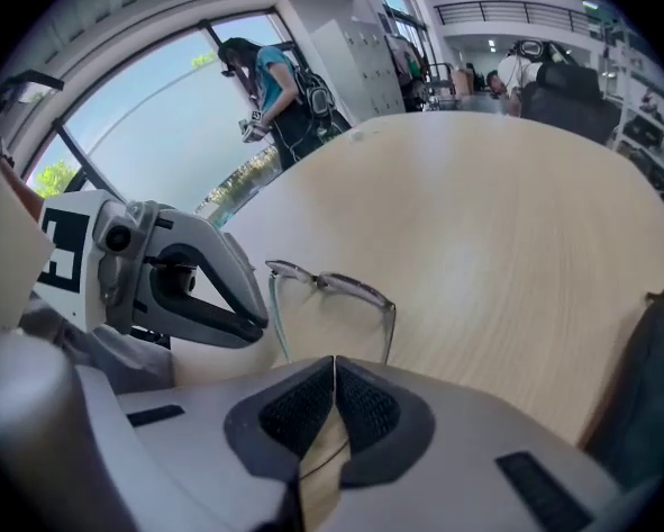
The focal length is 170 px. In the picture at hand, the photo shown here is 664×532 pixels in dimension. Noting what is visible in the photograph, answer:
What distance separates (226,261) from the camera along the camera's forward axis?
11.3 cm

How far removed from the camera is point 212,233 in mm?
111

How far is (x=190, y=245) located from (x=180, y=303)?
0.05m

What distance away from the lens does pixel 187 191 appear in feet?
4.25

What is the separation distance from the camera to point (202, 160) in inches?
49.03

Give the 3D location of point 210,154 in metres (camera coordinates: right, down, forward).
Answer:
(-1.151, -1.060, 1.258)

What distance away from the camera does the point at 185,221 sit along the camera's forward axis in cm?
10.3

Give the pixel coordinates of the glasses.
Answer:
[328,283]

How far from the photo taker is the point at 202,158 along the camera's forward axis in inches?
48.57

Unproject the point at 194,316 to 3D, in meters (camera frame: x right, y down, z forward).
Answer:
(-0.103, 0.037, 0.104)

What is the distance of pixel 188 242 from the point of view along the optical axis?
0.10 m

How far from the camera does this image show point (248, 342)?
0.378 feet
